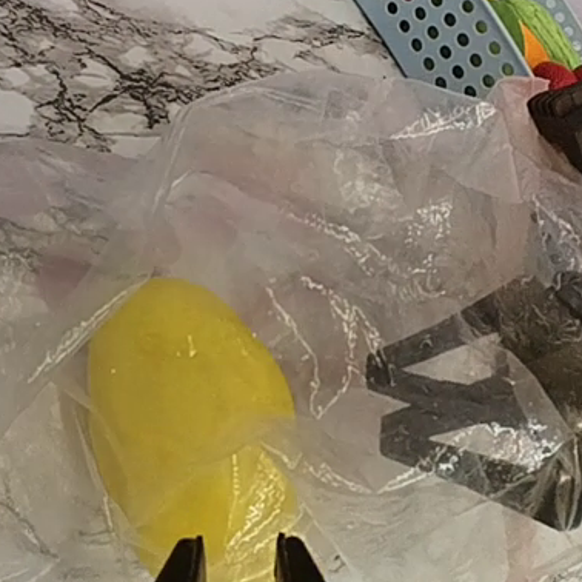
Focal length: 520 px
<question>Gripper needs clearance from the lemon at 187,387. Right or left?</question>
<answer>right</answer>
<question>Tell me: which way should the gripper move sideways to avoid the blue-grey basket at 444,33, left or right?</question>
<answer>left</answer>
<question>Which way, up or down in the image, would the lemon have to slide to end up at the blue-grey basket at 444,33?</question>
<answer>up</answer>
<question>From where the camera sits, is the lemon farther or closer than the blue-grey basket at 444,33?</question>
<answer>closer</answer>
